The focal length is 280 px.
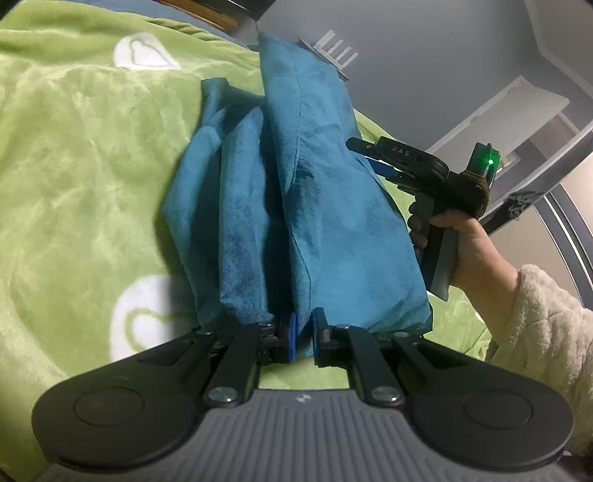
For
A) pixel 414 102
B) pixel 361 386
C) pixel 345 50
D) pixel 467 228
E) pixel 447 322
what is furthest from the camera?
pixel 414 102

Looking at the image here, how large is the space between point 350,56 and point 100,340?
223.3cm

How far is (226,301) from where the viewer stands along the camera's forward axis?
15.7 centimetres

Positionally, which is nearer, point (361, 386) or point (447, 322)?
point (361, 386)

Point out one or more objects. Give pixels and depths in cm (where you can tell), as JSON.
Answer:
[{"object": "teal suede-like garment", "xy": [297, 192]}, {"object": "green plush blanket", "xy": [82, 155], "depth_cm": 14.9}]

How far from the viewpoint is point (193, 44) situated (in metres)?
0.329

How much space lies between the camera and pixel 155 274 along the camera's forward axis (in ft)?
0.620

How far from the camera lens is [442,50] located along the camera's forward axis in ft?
5.639

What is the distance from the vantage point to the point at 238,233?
0.171m

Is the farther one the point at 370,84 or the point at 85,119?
the point at 370,84

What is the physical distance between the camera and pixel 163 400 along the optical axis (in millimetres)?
54

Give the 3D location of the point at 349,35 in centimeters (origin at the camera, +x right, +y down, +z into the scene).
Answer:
(34.6, -154.1, 155.2)

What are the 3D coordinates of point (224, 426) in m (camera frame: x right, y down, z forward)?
(-0.017, 0.040, 0.050)

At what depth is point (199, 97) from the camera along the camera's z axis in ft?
0.971

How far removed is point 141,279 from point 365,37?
2.198 m

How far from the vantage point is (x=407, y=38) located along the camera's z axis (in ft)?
5.294

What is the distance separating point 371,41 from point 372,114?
70.7 centimetres

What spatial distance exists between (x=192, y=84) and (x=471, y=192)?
1.181 ft
